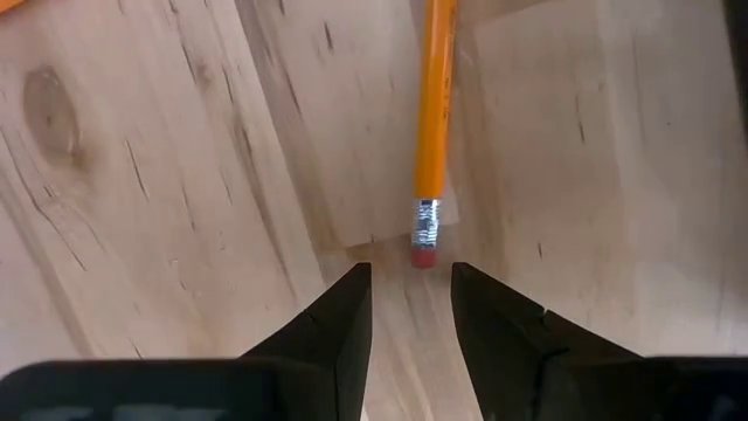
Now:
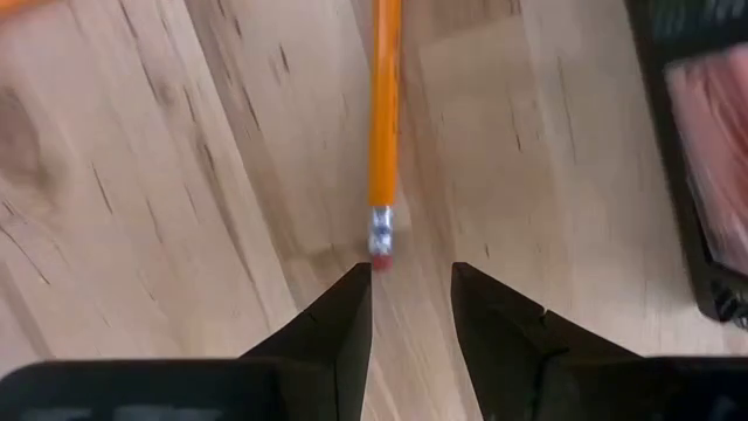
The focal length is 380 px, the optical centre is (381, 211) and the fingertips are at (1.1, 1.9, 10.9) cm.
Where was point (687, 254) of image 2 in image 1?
out of view
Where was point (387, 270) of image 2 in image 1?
[430, 267]
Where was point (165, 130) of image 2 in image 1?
[202, 112]
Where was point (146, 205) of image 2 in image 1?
[181, 189]
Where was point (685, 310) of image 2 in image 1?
out of view
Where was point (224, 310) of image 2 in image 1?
[256, 302]
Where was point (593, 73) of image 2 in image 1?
[672, 49]
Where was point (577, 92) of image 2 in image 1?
[652, 73]
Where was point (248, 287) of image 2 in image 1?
[282, 279]
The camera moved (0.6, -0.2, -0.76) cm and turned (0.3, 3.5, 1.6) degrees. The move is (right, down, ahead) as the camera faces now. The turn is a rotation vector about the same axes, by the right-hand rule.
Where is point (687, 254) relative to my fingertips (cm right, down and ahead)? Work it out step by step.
Same point in image 1: out of view, so can't triangulate
Depth by eye ≈ 11.5 cm
Right of the camera = (x - centre x) * depth / focal length = (687 - 381) * 11.5 / 380 = 9.3 cm
Down from the camera = (y - centre y) * depth / focal length = (254 - 211) * 11.5 / 380 = 1.3 cm
From the fingertips = (right, down, depth) - fingertips = (9.3, 1.3, 11.5) - (1.1, 1.9, 10.9) = (8.2, -0.6, 0.6) cm
Between the fingers? no
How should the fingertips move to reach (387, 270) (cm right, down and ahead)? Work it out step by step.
Same point in image 1: (430, 267)
Lens distortion: small
Corrected for the turn = (430, 267) rotated by (-0.3, -3.5, -1.6) degrees = (408, 268)
Disparity in x = 408 - 387 = 21 px
Pixels from centre = 408 - 381 = 27 px
Depth = (focal length * move right - pixels from centre * move ahead) / disparity = (380 * 0.6 - 27 * (-0.76)) / 21 = (228 - (-20.52)) / 21 = 248.52 / 21 = 11.8 cm
Right of the camera = (x - centre x) * depth / focal length = (387 - 381) * 11.8 / 380 = 0.2 cm
Down from the camera = (y - centre y) * depth / focal length = (270 - 211) * 11.8 / 380 = 1.8 cm
From the fingertips = (right, down, depth) - fingertips = (0.2, 1.8, 11.8) - (1.1, 1.9, 10.9) = (-0.9, -0.1, 0.9) cm
Between the fingers? maybe
